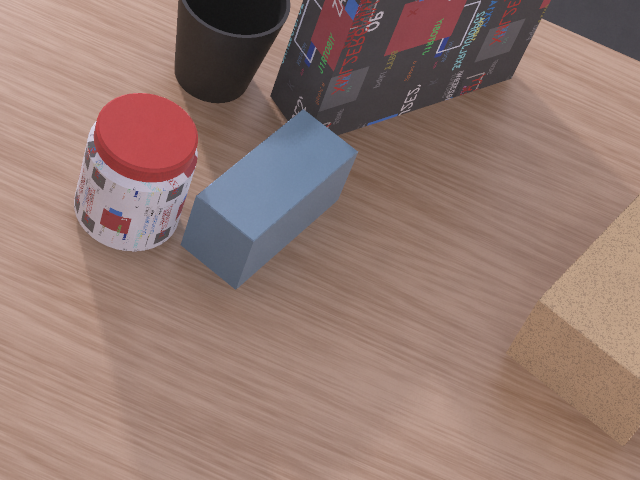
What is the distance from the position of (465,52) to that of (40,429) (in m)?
0.47

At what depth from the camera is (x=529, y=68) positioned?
58.14 inches

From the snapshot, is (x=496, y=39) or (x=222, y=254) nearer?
(x=222, y=254)

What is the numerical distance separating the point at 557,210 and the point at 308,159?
0.23 m

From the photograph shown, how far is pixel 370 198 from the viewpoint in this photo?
1.34m

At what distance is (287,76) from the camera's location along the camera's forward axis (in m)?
1.35

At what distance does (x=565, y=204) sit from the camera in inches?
54.83

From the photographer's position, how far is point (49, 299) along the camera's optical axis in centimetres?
121.5

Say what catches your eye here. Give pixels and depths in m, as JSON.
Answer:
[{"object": "jar", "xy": [136, 172], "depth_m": 1.184}]

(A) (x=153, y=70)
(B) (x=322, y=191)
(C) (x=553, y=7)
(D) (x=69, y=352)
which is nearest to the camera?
(D) (x=69, y=352)

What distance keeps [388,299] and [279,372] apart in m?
0.11

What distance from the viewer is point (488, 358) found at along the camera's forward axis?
1.28 metres

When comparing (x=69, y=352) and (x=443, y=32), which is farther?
(x=443, y=32)

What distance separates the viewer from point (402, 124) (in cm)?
140.0

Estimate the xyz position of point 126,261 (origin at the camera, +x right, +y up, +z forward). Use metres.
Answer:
(-0.139, -0.015, 1.251)

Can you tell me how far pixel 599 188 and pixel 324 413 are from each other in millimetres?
341

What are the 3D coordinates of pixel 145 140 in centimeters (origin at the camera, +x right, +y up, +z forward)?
(-12.0, 6.9, 119.7)

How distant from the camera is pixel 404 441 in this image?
1218 mm
